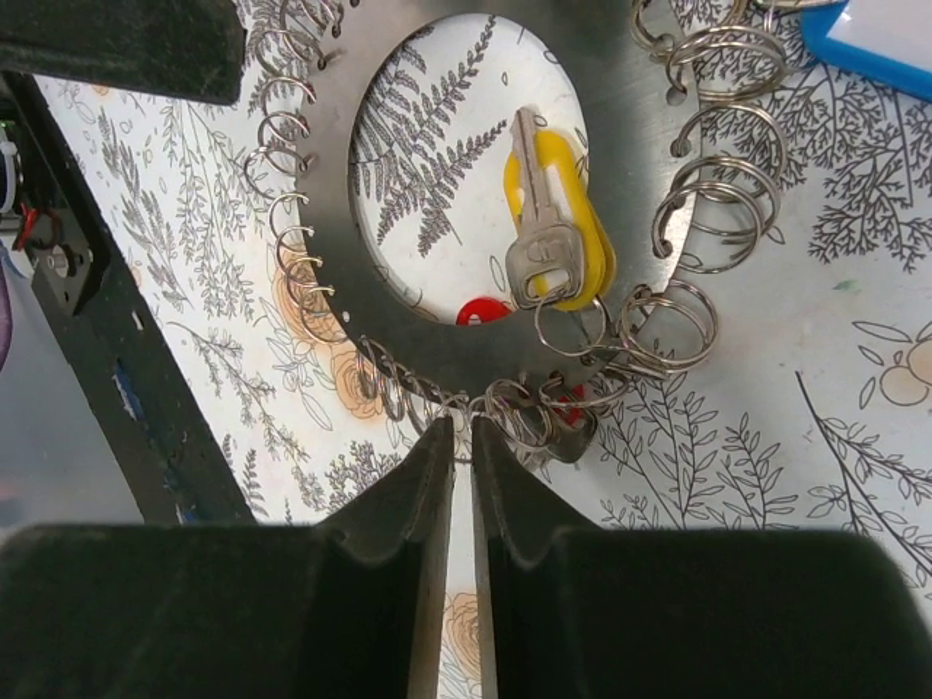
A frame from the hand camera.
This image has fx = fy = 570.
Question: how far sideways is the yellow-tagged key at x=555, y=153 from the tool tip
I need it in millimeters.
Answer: Right: 24mm.

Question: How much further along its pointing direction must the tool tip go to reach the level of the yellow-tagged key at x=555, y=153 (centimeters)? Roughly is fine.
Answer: About 5cm.

